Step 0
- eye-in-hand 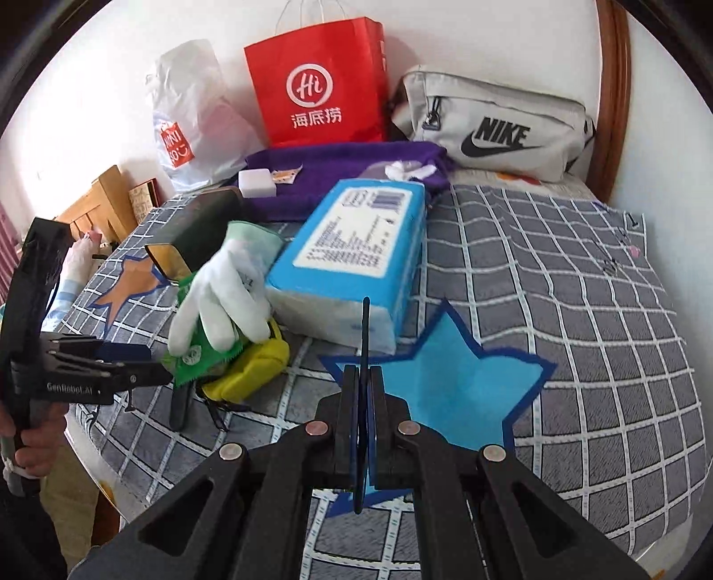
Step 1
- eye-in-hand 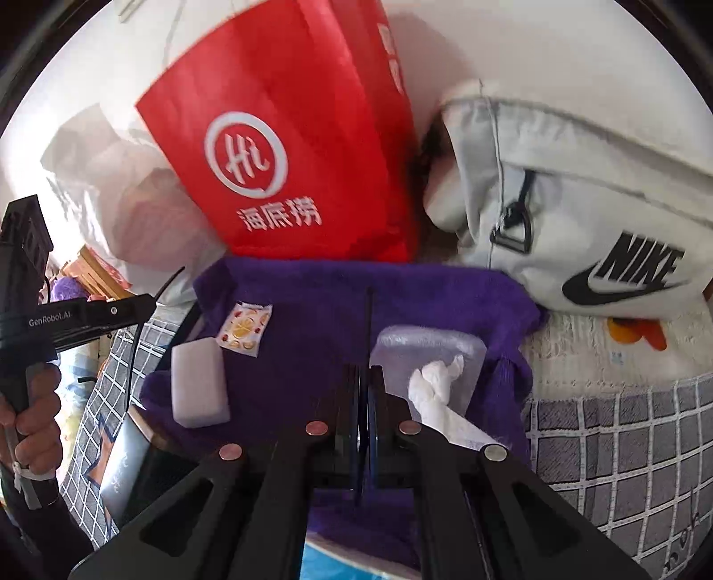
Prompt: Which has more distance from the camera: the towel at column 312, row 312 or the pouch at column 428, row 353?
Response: The towel

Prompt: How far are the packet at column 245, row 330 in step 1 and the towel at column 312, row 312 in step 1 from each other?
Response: 7.8 centimetres

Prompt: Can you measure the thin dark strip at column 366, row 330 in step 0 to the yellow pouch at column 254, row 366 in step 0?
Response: 8.0 centimetres

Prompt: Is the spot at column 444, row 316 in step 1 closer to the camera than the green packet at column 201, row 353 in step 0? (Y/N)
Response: N

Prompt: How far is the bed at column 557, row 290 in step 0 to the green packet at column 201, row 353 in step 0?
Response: 28.9 centimetres

